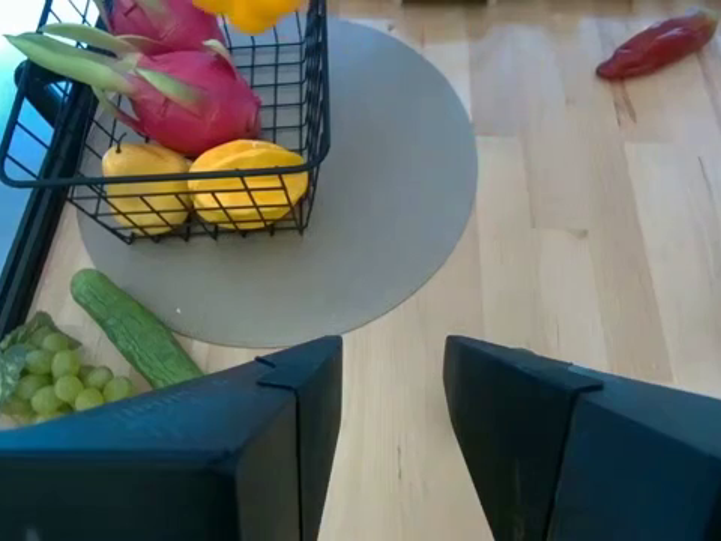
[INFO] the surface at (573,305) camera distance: 407 millimetres
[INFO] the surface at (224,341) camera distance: 390 millimetres
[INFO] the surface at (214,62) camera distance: 406 millimetres
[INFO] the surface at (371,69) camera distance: 515 millimetres
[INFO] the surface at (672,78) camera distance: 522 millimetres
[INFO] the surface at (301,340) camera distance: 389 millimetres
